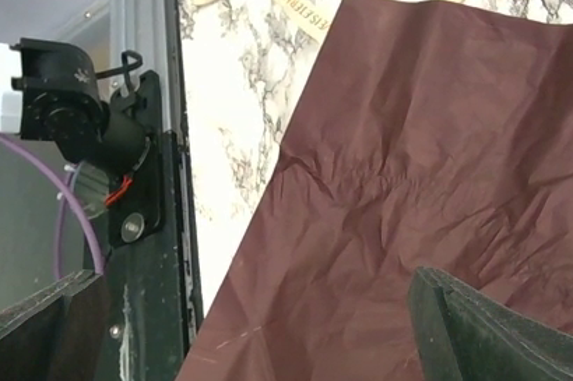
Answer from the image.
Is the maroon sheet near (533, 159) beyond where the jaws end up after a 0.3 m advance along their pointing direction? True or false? False.
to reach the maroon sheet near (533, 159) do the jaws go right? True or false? True.
